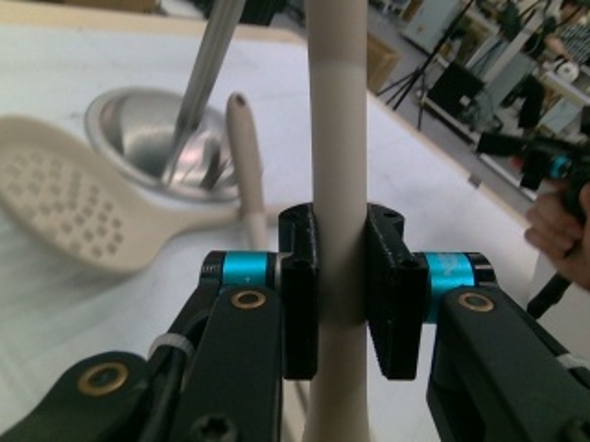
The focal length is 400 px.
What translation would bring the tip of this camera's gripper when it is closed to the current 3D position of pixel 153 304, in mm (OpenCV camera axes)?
(-90, 40, 113)

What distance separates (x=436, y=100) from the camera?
3012 millimetres

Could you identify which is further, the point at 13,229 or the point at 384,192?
the point at 384,192

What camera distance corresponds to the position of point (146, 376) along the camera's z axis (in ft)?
0.18

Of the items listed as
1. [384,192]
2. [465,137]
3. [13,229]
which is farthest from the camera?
[465,137]

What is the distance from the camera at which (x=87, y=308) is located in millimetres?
207

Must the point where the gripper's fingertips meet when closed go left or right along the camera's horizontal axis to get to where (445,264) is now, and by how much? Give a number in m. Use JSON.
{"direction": "right", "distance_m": 0.020}

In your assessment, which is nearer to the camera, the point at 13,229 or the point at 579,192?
the point at 13,229

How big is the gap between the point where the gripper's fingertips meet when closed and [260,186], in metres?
0.19

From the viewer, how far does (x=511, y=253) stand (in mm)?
503

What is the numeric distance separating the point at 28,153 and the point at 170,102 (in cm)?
16.7

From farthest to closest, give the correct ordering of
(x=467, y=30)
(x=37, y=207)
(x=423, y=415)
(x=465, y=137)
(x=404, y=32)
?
(x=404, y=32)
(x=467, y=30)
(x=465, y=137)
(x=423, y=415)
(x=37, y=207)

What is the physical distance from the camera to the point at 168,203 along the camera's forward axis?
28.6cm

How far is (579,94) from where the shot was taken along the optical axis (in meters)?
2.43

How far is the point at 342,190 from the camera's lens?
87mm

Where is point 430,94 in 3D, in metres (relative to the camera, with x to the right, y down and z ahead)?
(1.033, -0.961, 3.026)

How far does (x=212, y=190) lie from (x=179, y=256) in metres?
0.07

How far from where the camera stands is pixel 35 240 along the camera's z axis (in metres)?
0.17

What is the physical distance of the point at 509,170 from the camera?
300.4 cm

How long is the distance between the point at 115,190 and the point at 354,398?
8.60 inches

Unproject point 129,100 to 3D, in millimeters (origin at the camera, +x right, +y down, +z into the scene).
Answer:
(-139, -102, 338)

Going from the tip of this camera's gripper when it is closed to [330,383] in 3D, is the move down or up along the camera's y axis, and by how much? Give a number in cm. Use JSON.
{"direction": "down", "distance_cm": 2.9}

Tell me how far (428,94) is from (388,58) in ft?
3.39

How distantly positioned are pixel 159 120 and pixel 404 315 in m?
0.30

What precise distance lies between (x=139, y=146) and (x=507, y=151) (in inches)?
13.44

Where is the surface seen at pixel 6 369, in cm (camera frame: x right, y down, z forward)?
(-12.5, 6.4, 17.3)

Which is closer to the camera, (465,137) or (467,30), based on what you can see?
(465,137)
